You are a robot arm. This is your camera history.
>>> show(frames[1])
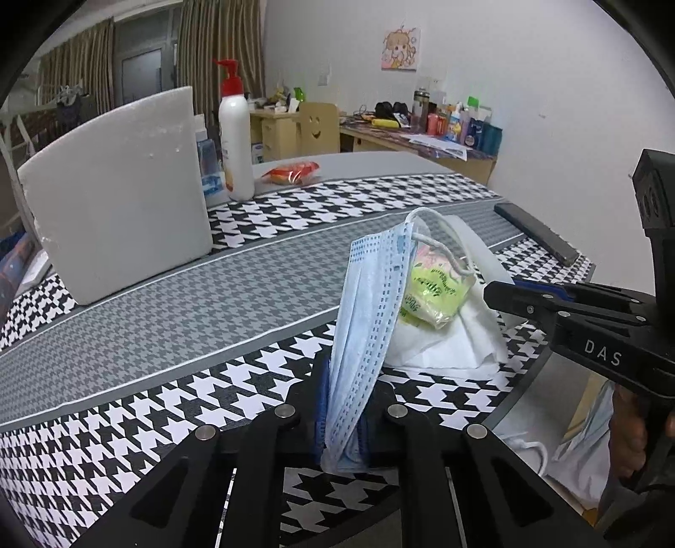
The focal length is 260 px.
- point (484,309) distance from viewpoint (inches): 7.0
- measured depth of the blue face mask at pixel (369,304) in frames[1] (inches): 3.6
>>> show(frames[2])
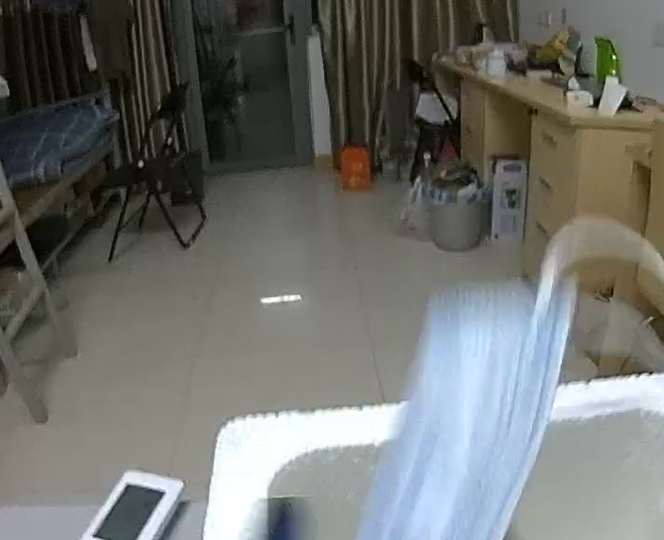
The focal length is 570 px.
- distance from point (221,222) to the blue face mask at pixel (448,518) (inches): 115.5
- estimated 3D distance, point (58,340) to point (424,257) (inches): 59.1
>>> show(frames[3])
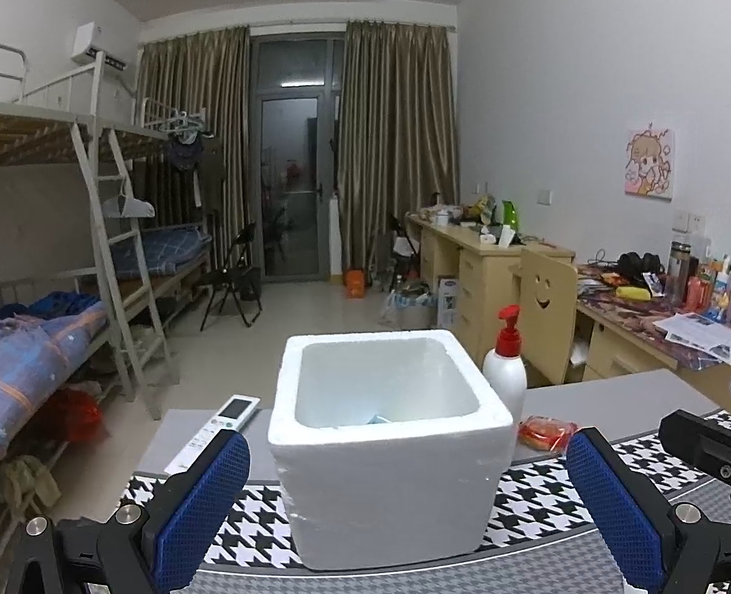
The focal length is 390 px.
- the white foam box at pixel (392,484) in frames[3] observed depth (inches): 9.9
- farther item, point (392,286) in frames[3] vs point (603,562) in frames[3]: point (392,286) in frames[3]
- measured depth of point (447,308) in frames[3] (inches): 105.5
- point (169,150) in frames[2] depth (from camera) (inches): 123.7
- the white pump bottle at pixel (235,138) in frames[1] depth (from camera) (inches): 10.1
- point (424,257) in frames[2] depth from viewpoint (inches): 94.6
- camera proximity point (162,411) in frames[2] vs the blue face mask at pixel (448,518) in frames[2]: blue face mask at pixel (448,518) in frames[2]
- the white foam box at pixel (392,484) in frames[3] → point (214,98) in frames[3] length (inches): 156.2
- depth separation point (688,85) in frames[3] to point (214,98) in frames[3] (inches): 91.6
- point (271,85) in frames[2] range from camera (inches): 141.2
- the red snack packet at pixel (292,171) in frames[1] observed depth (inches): 13.8
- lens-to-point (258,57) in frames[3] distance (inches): 131.0
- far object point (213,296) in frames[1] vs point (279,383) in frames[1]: point (213,296) in frames[1]
